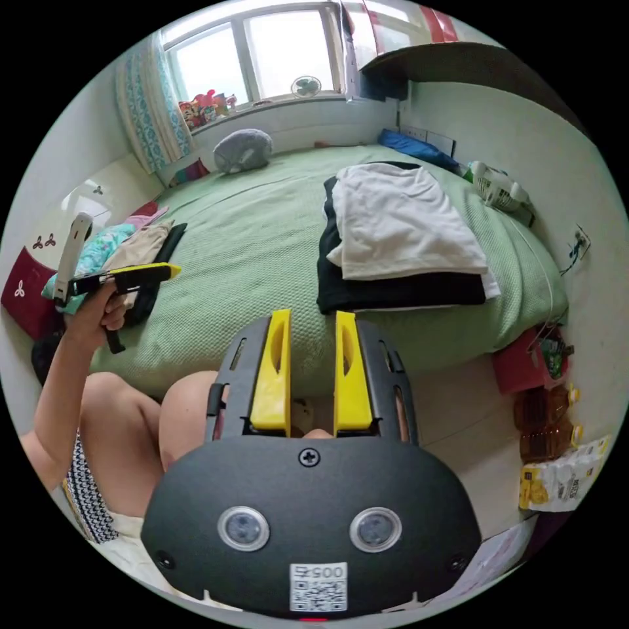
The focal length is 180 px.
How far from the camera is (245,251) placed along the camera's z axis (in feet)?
1.527

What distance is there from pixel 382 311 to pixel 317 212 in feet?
1.270

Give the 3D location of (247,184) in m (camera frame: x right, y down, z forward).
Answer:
(-0.397, -0.774, 0.852)

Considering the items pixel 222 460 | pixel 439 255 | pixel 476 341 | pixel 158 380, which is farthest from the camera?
pixel 158 380

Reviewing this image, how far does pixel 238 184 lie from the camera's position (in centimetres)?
88.7

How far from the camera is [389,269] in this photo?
27.1cm

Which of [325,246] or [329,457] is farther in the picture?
[325,246]

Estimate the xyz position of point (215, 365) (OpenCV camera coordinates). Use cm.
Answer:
(-21.3, 10.0, 34.6)

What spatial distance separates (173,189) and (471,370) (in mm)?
2893

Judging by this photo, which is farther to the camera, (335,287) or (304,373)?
(304,373)

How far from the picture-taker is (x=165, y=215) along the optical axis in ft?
2.901

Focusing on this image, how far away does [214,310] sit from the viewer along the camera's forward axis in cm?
37.1

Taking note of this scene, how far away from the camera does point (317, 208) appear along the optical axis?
52.5cm

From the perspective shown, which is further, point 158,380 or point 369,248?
point 158,380

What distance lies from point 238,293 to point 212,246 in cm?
27.2

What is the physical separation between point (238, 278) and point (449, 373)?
3.272 feet

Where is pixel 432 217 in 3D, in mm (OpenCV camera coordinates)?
(232, -201, 288)

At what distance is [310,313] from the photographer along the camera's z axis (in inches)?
13.26

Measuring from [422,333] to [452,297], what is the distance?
0.285 ft

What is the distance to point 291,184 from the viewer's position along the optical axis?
685mm

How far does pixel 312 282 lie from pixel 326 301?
0.087 meters

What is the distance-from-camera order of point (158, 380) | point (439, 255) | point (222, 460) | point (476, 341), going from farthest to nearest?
point (158, 380), point (476, 341), point (439, 255), point (222, 460)

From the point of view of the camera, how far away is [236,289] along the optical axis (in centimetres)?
39.1
